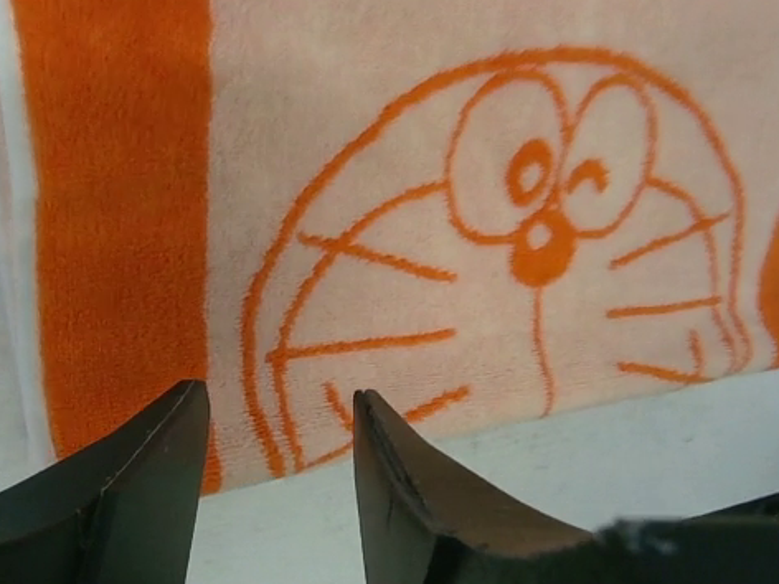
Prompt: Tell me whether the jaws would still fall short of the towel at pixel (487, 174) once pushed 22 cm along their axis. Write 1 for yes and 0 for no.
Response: 0

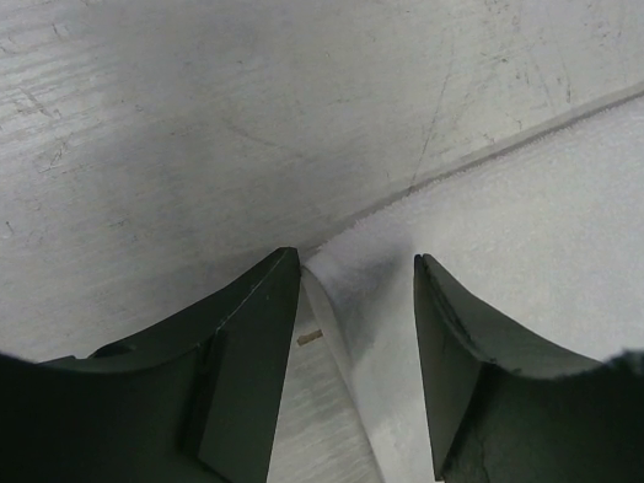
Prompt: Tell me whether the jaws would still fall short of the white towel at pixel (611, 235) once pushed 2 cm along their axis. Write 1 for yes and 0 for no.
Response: 1

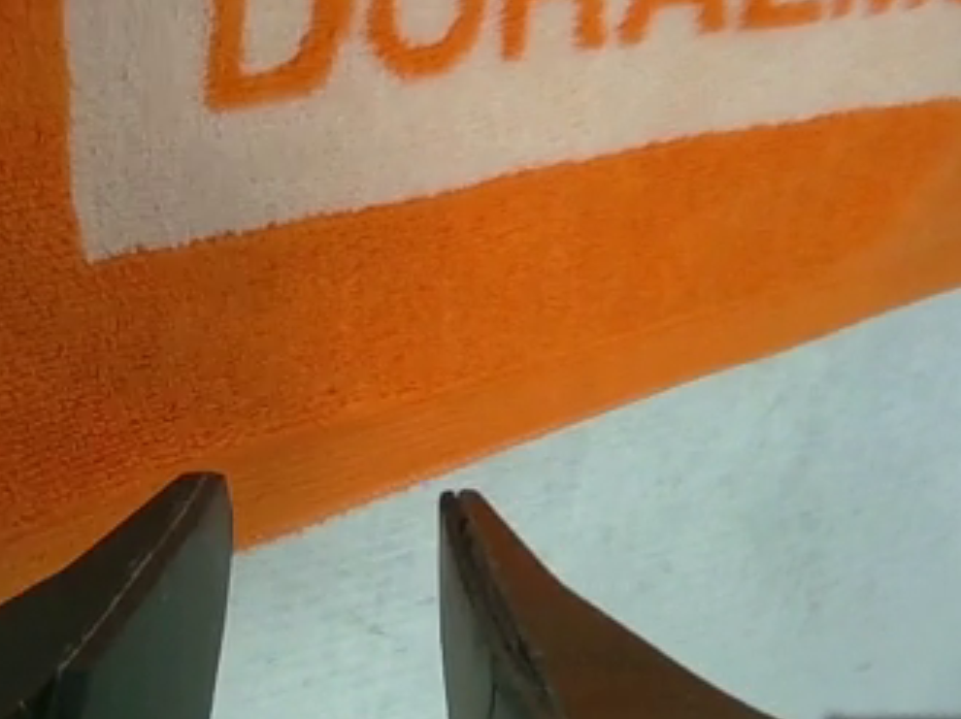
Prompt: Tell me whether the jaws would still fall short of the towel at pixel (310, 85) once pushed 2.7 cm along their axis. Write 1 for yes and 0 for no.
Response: 1

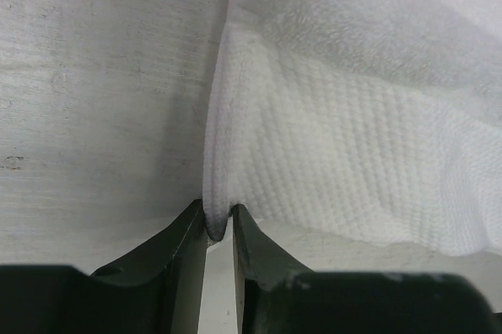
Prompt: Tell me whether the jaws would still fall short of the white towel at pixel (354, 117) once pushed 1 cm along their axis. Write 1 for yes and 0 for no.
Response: 1

